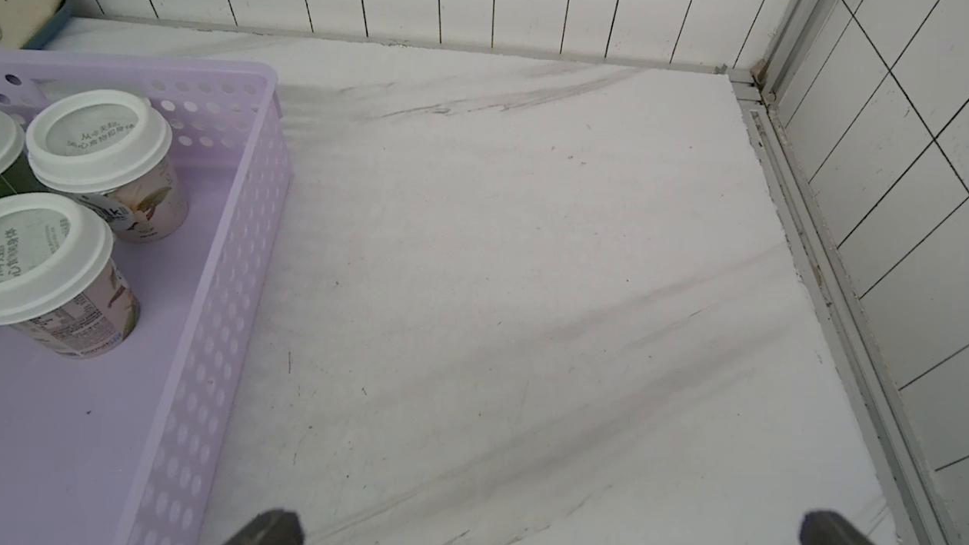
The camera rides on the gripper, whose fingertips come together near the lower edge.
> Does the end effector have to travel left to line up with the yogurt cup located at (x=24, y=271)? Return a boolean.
True
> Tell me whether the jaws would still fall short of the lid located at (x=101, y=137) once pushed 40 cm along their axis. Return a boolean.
False
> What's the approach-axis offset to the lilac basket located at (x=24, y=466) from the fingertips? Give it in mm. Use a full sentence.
Along the tool axis, the lilac basket located at (x=24, y=466) sits beyond the tool tip by 133 mm.
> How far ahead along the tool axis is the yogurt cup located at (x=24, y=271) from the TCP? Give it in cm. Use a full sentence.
Counting only the direction the gripper points, the yogurt cup located at (x=24, y=271) is ahead of the jaw tips by 16.7 cm.
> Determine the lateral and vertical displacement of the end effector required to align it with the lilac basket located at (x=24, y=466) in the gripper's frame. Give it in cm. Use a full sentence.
In the end effector's frame, pointing the fingers straight at the lilac basket located at (x=24, y=466) calls for a shift of 28.4 cm left and 13.6 cm down.
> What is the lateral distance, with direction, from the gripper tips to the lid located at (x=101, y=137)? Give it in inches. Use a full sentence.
The sideways correction needed to align the end effector with the lid located at (x=101, y=137) is 11.1 in left.
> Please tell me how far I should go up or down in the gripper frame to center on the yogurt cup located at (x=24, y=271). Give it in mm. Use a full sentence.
The gripper's vertical error to the yogurt cup located at (x=24, y=271), expressed in its own frame, is 43 mm down.
